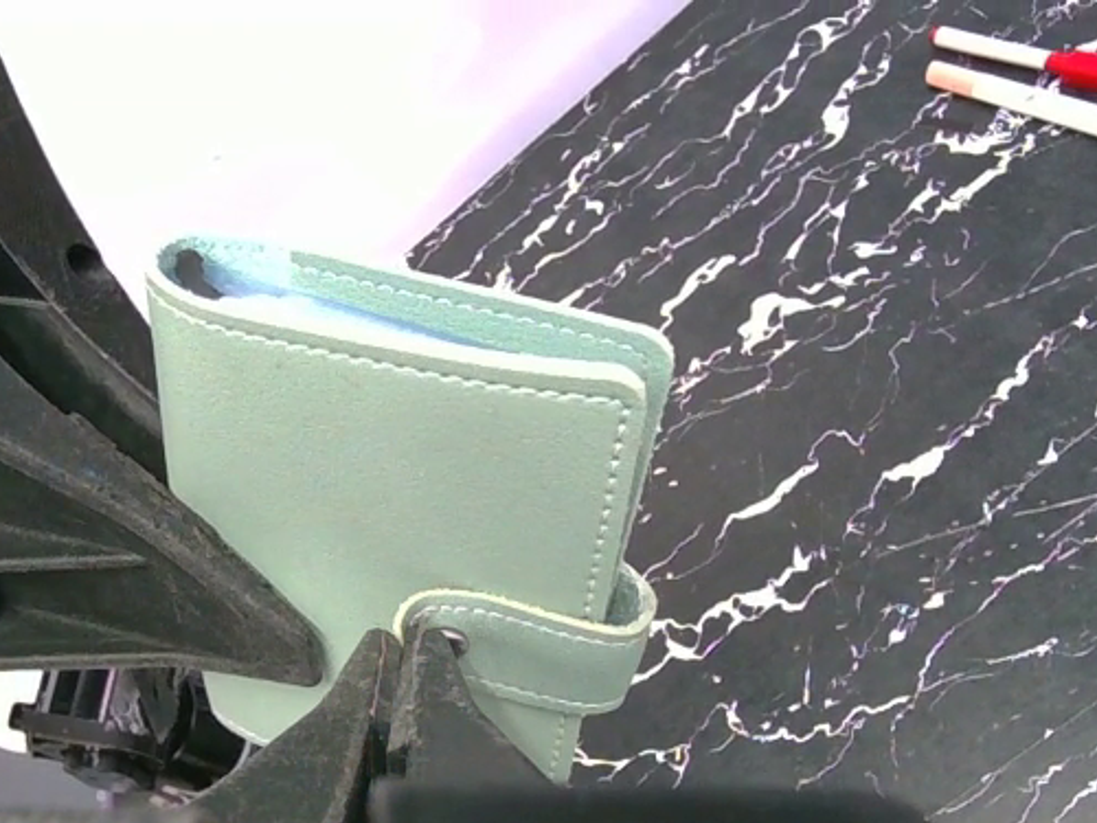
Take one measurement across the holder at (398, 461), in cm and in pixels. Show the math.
Physical size ≈ 7.4 cm
Edges: (165, 453), (623, 557)
Apparent size = √((623 − 165)² + (557 − 453)²) = 470 px
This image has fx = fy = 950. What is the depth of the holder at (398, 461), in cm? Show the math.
Distance from the camera = focal length × physical size ÷ apparent size = 950 × 7.4 ÷ 470 = 15.0 cm
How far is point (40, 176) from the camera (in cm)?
16.8
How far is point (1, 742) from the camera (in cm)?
47.1
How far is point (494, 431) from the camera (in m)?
0.130
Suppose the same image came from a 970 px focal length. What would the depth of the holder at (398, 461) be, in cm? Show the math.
Distance from the camera = focal length × physical size ÷ apparent size = 970 × 7.4 ÷ 470 = 15.3 cm
